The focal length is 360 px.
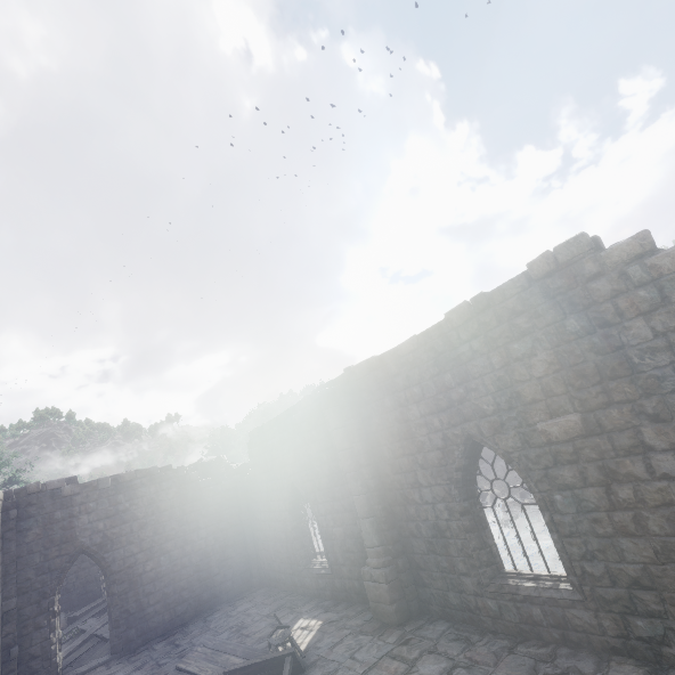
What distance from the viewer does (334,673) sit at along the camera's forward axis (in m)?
8.14

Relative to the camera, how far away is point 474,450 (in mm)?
8478

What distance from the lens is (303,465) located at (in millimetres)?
13541

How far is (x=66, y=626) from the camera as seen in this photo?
17.1 metres

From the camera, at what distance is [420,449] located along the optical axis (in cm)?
947

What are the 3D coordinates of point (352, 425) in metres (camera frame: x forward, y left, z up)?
(10.86, -0.46, -2.69)

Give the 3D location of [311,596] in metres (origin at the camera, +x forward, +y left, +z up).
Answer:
(13.59, 0.98, -9.95)

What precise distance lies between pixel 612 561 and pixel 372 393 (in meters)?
6.18

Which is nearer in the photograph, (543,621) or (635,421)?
(635,421)

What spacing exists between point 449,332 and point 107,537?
1561 cm

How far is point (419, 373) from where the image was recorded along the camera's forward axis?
9421 mm

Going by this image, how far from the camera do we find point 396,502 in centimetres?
1019

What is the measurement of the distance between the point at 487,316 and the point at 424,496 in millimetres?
4903

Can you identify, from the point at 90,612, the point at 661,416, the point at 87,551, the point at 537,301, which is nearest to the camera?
the point at 661,416

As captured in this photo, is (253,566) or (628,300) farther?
(253,566)

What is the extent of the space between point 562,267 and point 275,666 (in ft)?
35.3

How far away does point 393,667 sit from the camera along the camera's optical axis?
25.4 feet

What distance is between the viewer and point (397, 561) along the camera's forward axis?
9.84 m

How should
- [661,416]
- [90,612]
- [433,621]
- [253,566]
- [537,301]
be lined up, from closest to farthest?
[661,416], [537,301], [433,621], [253,566], [90,612]

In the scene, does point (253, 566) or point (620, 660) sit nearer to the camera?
point (620, 660)

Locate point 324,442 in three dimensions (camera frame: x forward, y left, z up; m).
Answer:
(12.57, 0.46, -3.72)

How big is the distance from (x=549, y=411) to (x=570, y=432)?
20.2 inches

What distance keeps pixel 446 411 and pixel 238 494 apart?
13.1 m
